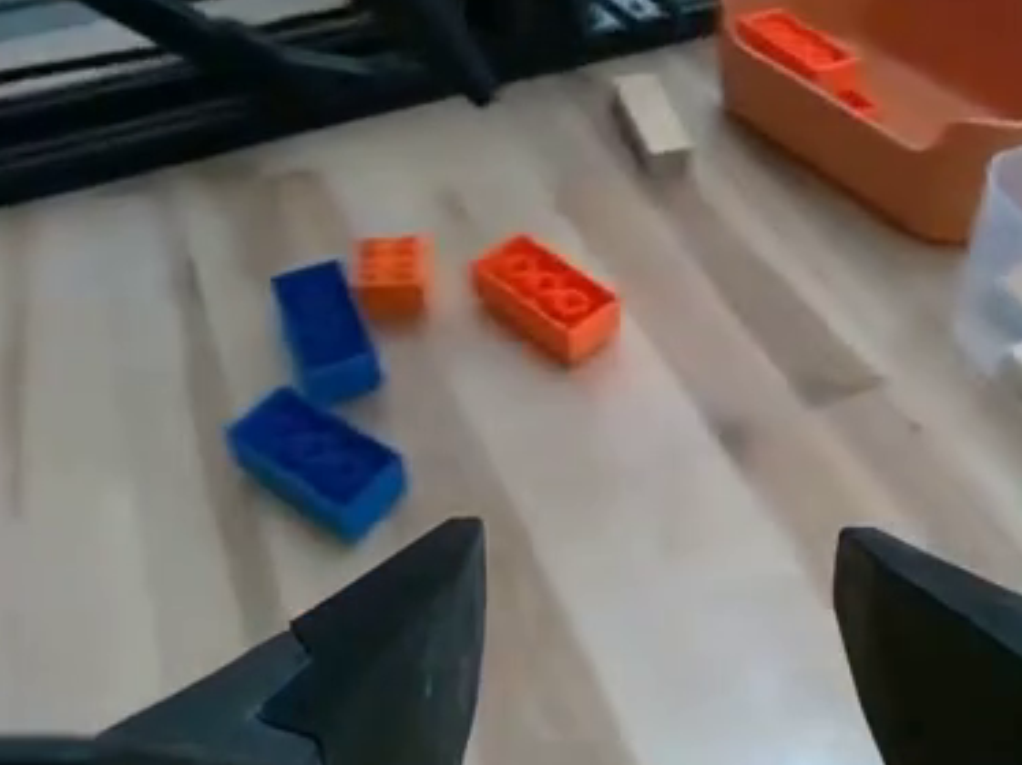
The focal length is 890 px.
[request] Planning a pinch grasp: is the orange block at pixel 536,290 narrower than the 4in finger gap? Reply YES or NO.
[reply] YES
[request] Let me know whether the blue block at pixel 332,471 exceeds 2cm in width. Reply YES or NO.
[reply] YES
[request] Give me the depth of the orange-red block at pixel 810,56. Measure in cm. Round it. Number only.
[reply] 47
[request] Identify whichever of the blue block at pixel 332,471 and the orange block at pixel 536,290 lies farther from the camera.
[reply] orange block
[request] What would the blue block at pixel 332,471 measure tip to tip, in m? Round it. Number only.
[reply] 0.07
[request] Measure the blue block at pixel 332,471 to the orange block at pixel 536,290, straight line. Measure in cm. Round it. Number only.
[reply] 12
